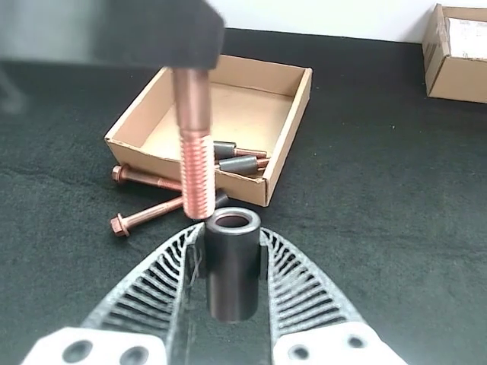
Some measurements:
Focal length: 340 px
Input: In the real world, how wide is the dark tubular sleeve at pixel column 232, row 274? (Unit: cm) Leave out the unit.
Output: 2.0
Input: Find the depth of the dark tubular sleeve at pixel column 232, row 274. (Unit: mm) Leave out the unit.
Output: 122
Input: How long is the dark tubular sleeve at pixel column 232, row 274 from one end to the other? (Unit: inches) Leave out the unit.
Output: 1.7
